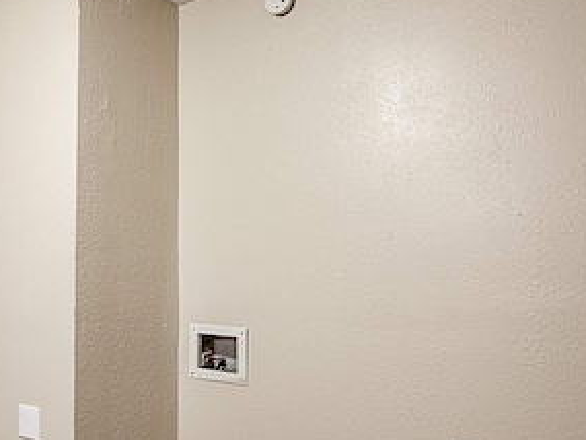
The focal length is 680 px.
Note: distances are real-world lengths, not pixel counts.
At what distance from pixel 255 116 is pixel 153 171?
450 millimetres

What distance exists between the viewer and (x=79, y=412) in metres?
2.23

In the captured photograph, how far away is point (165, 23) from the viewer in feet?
8.97

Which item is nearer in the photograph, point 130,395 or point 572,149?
point 572,149

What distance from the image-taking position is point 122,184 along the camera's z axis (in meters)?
2.47

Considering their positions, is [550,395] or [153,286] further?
[153,286]

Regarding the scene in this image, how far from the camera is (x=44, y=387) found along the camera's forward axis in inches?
90.3

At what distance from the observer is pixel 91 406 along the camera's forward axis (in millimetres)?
2275

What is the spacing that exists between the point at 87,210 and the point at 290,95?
833 millimetres

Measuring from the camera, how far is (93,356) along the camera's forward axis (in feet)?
7.53

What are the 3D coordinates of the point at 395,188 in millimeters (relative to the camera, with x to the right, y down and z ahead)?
(315, -95, 2273)

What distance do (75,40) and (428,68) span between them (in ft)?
3.89

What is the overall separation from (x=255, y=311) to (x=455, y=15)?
1169 mm

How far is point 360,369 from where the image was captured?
2.27 meters

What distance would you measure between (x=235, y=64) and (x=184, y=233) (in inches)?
26.8

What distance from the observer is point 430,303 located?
2187 mm

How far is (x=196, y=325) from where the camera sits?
2.63 metres

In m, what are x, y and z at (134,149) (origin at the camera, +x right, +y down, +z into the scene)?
(-0.61, -0.27, 2.53)

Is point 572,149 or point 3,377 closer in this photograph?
point 572,149

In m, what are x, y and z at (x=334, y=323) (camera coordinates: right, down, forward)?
(0.13, 0.36, 2.34)

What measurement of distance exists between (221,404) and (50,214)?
0.96 m
